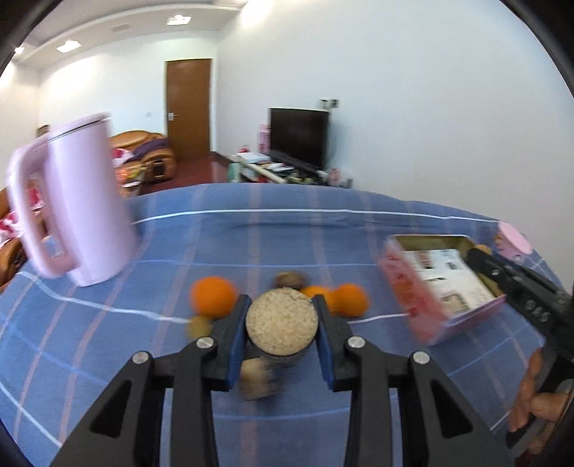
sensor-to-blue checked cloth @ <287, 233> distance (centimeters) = 32
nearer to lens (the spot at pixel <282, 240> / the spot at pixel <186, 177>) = spot at pixel <282, 240>
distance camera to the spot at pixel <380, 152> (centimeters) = 121
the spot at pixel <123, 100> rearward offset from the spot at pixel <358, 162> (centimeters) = 101
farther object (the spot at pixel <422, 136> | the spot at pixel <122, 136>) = spot at pixel <122, 136>
